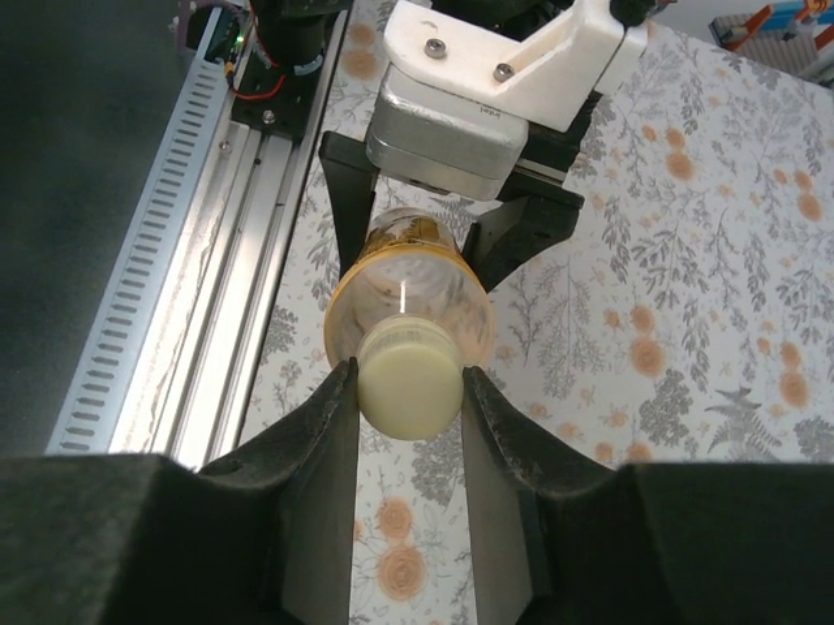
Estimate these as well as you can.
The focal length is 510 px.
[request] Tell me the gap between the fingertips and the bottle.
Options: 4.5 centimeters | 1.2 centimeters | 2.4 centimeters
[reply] 2.4 centimeters
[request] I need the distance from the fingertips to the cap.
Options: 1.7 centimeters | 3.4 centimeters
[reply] 1.7 centimeters
